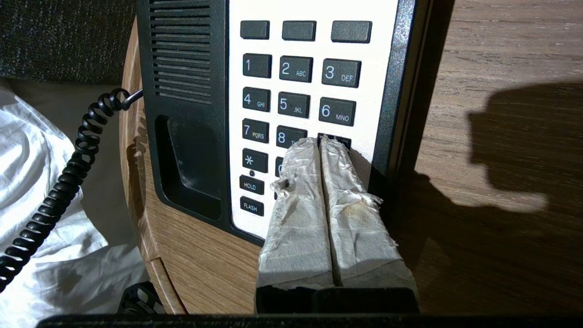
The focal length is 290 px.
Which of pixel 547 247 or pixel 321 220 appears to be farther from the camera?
pixel 547 247

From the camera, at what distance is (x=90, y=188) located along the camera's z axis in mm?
530

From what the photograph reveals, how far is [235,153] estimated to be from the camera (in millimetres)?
152

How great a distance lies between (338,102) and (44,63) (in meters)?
0.493

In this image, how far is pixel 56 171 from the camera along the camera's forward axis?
1.493ft

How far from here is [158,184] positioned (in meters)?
0.194

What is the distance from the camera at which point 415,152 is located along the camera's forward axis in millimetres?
142

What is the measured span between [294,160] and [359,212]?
34mm

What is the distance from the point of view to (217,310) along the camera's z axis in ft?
0.772

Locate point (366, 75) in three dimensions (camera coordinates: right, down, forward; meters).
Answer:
(0.027, -0.033, 0.106)

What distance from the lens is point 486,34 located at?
119 millimetres

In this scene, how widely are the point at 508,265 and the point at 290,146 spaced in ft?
0.371

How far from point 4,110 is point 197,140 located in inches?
15.35

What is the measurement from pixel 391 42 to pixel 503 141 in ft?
0.229

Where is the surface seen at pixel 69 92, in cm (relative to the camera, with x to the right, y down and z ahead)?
(-36.4, -11.9, 47.1)

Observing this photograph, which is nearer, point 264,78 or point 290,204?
point 290,204

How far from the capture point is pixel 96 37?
458mm

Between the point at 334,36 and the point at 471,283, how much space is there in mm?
131

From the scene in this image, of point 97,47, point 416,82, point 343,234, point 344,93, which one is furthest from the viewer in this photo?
point 97,47

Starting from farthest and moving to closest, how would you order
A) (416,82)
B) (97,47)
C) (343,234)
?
1. (97,47)
2. (416,82)
3. (343,234)

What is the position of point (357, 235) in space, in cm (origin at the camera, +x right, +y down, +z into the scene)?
(1.8, 2.0, 8.1)

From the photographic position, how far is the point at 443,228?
0.143m

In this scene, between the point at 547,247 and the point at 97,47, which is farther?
the point at 97,47
